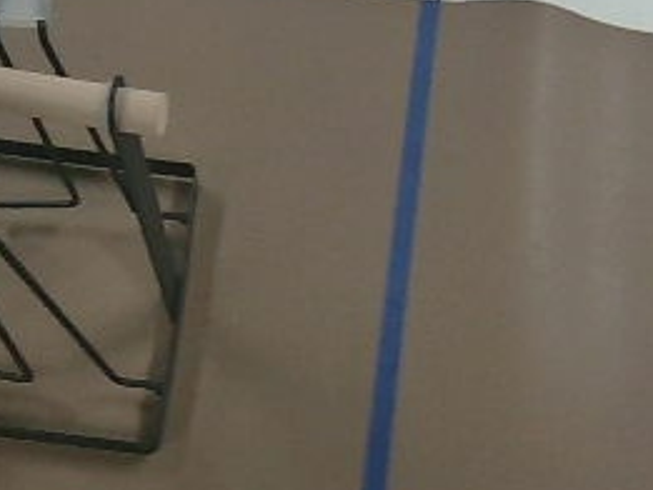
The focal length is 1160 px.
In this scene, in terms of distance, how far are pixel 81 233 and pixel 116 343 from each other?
0.184 feet

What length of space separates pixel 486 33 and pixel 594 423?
0.664 ft

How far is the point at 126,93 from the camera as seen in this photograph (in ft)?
1.152

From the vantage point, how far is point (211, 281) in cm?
52.0

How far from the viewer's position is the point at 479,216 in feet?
1.769

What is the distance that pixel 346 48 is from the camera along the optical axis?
57.4 cm

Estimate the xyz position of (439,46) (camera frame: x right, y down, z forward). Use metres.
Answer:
(0.056, -0.100, 0.577)

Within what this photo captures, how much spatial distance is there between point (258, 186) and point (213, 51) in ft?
0.256

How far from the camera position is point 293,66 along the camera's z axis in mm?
569

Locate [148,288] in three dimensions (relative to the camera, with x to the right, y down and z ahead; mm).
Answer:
(-78, 19, 515)

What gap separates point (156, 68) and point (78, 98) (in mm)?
218

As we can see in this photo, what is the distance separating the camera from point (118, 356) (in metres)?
0.502

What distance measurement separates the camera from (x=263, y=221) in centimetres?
53.4

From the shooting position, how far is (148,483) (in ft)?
1.586

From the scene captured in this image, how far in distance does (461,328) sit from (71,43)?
23.6 cm

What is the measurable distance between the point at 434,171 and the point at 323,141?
2.14 inches

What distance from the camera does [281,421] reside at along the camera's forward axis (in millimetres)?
496

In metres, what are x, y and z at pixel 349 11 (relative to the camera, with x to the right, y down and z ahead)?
(0.011, -0.118, 0.583)
